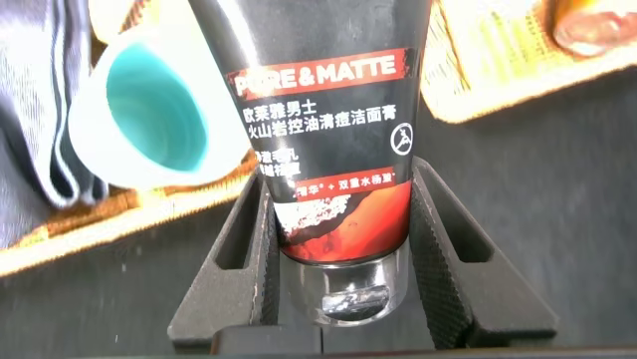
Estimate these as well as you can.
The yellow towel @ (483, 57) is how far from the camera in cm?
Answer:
Around 28.1 centimetres.
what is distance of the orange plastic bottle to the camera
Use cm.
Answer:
Somewhere near 26.2 centimetres.
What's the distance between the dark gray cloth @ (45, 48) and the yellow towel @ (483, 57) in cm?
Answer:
Somewhere around 33.1 centimetres.
